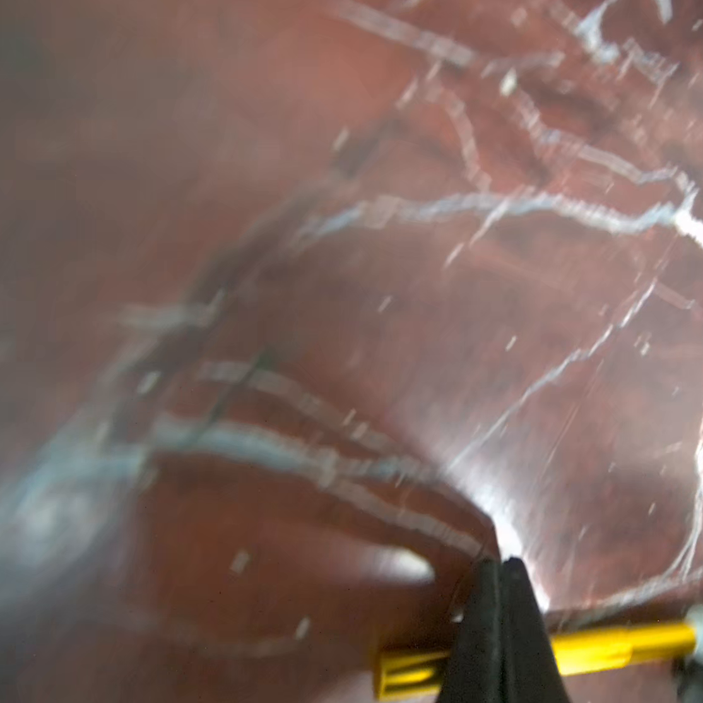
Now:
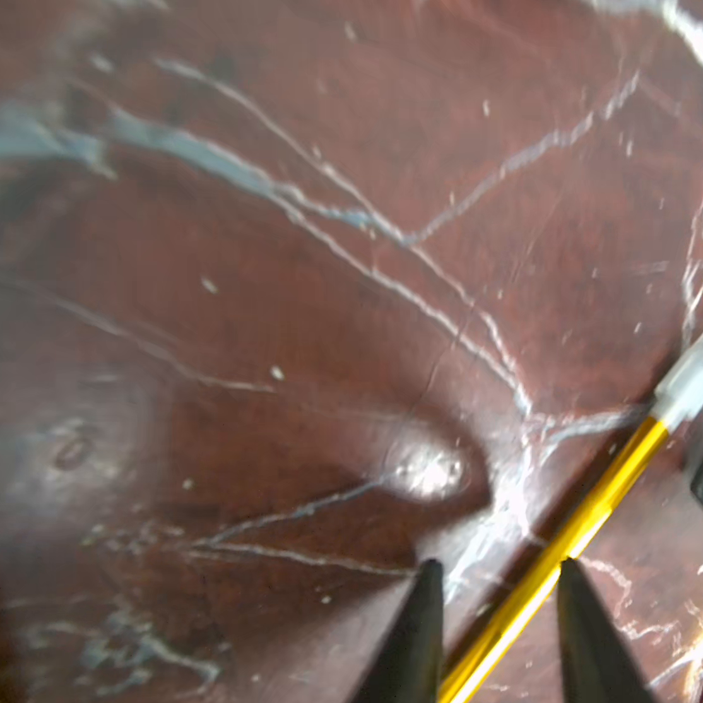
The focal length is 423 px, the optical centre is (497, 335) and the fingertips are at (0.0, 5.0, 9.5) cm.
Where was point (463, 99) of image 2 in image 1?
[490, 339]
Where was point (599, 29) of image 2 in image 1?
[618, 250]
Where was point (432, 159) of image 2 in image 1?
[460, 399]
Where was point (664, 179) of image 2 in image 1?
[678, 368]
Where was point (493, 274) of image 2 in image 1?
[515, 490]
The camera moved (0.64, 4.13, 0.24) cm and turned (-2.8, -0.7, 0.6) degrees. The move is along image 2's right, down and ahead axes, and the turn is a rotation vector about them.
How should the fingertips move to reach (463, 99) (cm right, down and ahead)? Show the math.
Match in image 1: (490, 339)
Lens distortion: small
Without the rotation = (490, 339) rotated by (2.8, 0.7, -0.6) degrees = (495, 318)
Disparity in y = 318 − 99 = 219 px
Pixels from centre = 318 − 335 = -17 px
Depth = (focal length × move down − pixels from centre × move ahead) ÷ disparity = (423 × 4.13 − (-17) × 0.24) ÷ 219 = (1746.99 − (-4.08)) ÷ 219 = 1751.07 ÷ 219 = 8.0 cm
Right of the camera ≈ -0.6 cm
Down from the camera ≈ -4.2 cm
Offset = (right, down, depth) − fingertips = (-0.6, -4.2, 8.0) − (0.0, 5.0, 9.5) = (-0.6, -9.2, -1.5) cm
Between the fingers? no
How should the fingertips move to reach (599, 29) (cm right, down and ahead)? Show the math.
Match in image 1: (618, 250)
Lens distortion: small
Without the rotation = (618, 250) rotated by (2.8, 0.7, -0.6) degrees = (624, 227)
Disparity in y = 227 − 29 = 198 px
Pixels from centre = 227 − 335 = -108 px
Depth = (focal length × move down − pixels from centre × move ahead) ÷ disparity = (423 × 4.13 − (-108) × 0.24) ÷ 198 = (1746.99 − (-25.92)) ÷ 198 = 1772.91 ÷ 198 = 9.0 cm
Right of the camera ≈ 2.2 cm
Down from the camera ≈ -6.1 cm
Offset = (right, down, depth) − fingertips = (2.2, -6.1, 9.0) − (0.0, 5.0, 9.5) = (2.2, -11.1, -0.5) cm
Between the fingers? no
